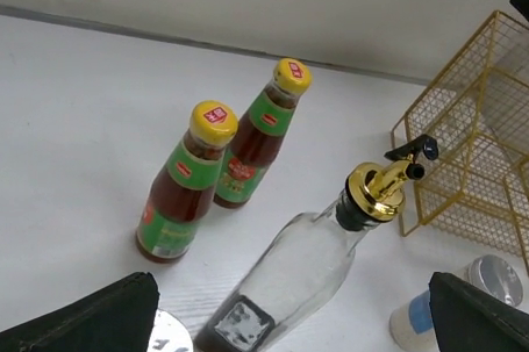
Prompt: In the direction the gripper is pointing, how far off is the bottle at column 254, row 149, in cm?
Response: 26.1

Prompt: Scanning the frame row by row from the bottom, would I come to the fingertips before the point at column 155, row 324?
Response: no

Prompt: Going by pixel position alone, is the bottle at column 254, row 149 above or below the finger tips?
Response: above

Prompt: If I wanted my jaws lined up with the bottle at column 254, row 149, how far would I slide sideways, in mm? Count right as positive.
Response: -48

